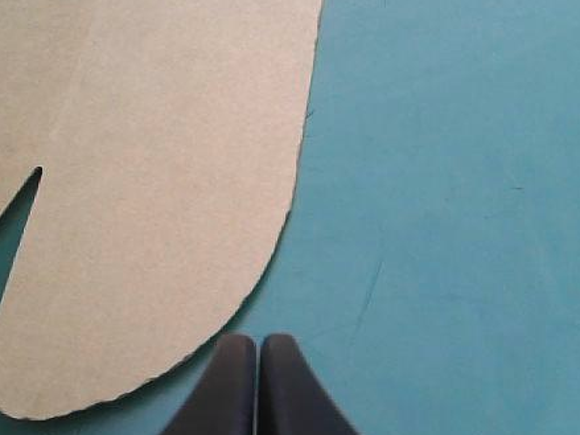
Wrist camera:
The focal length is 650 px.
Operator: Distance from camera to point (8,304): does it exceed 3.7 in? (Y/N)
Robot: Y.
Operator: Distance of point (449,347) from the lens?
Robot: About 9.1 in.
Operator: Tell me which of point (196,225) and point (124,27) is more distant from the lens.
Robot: Point (124,27).
